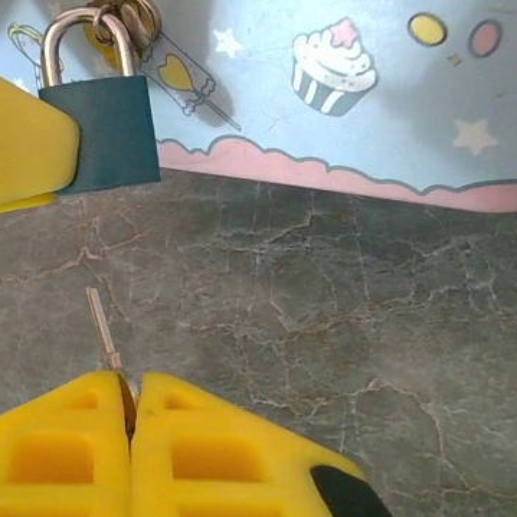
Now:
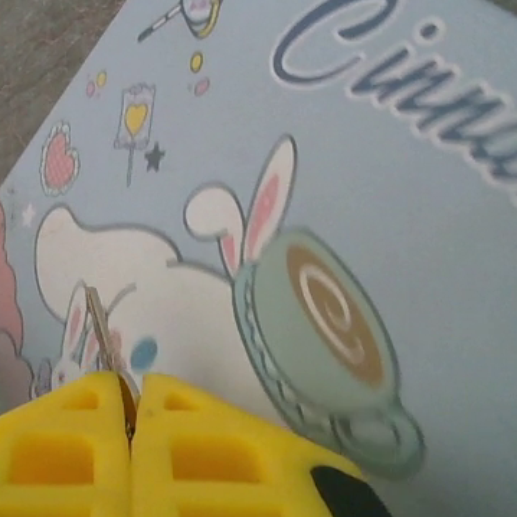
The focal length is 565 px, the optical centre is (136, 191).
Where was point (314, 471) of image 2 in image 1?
on the gripper
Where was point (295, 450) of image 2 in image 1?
on the gripper
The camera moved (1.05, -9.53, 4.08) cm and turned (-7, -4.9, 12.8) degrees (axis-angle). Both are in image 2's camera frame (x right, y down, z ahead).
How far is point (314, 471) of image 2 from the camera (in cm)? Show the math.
Same point in image 1: it moves with the camera, so can't triangulate
Estimated depth ≈ 6.3 cm
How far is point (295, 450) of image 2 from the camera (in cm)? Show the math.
Same point in image 1: it moves with the camera, so can't triangulate
Estimated depth ≈ 6.8 cm
